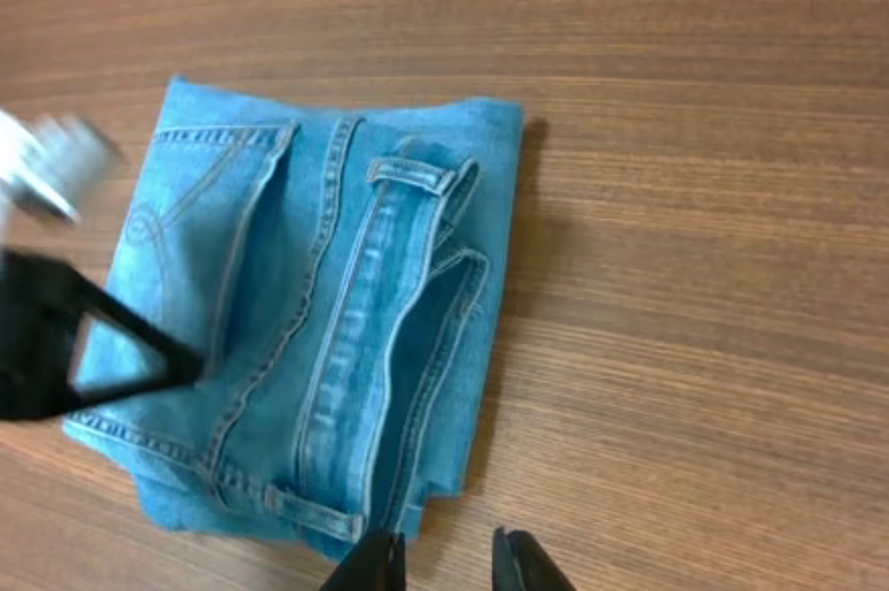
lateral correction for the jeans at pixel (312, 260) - left
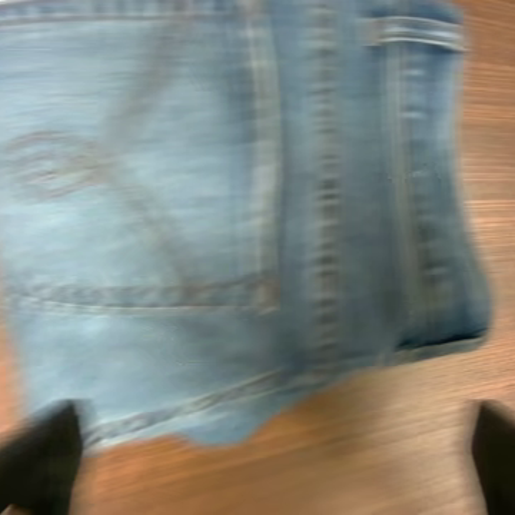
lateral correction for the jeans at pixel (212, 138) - left
